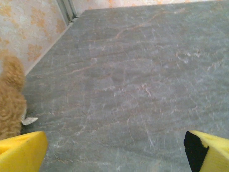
how far from the teddy bear near (10, 111) are the gripper tips right now
A rough figure will do.

13 centimetres

